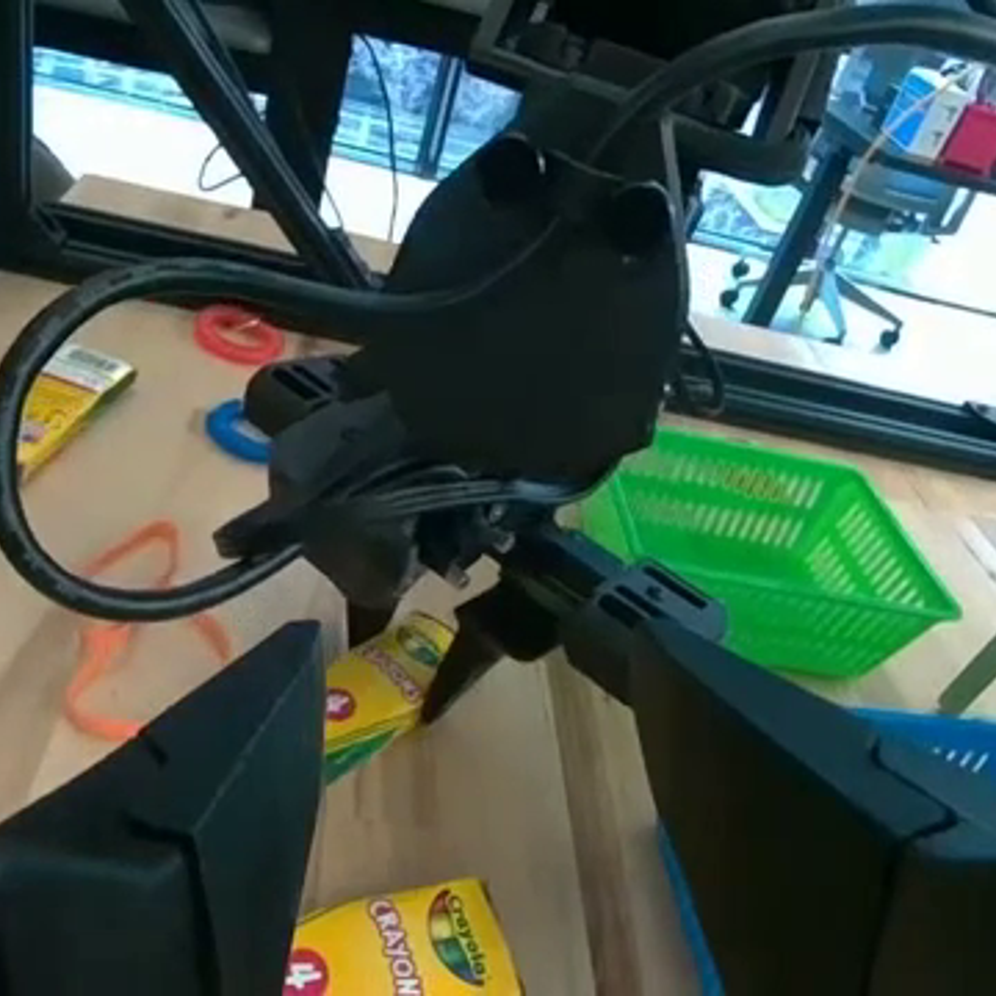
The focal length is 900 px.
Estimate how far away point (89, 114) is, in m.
2.551
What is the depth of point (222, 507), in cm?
41.3
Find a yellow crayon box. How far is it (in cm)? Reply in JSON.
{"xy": [413, 942], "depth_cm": 25.8}
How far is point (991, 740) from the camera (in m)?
0.327
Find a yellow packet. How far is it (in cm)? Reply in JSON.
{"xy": [377, 679], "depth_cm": 32.7}
